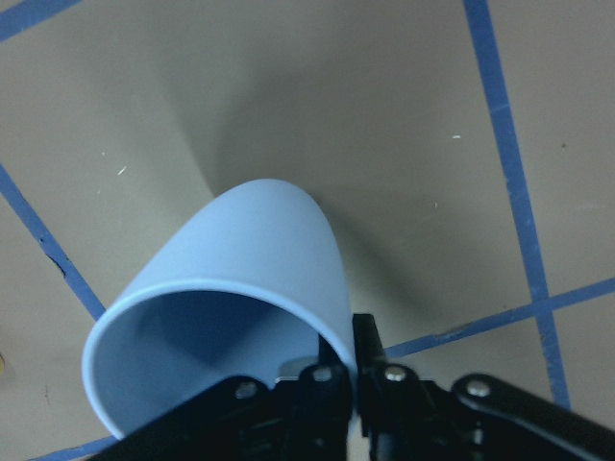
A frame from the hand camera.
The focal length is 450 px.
Which has more distance from the camera: point 424,139 or point 89,443? Answer: Point 89,443.
Which has more distance from the camera: point 71,66 or point 308,247? Answer: Point 71,66.
Which has more distance from the camera: point 282,68 or point 263,435? Answer: Point 282,68.
Estimate the distance that separates point 296,298 and point 263,435. Answer: 34 millimeters.
Camera-to-point 296,298 range? Answer: 121 millimeters.
distance point 424,139 and point 282,68 Answer: 74 millimeters.
